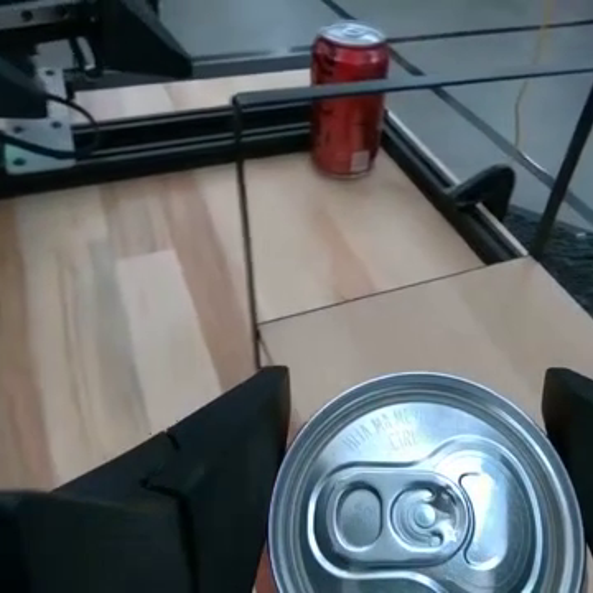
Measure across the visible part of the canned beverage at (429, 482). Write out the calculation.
True span ≈ 5.0 cm
Edges: (277, 482), (569, 482)
Apparent span = 569 − 277 = 292 px
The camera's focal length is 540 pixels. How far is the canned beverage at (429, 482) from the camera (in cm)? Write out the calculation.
Depth = focal length × true span ÷ apparent span = 540 × 5.0 ÷ 292 = 9.2 cm
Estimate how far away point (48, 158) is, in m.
0.440
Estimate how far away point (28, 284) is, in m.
0.371
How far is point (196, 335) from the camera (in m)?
0.356
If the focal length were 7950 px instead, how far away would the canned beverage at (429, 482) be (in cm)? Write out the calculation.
Depth = focal length × true span ÷ apparent span = 7950 × 5.0 ÷ 292 = 136.1 cm
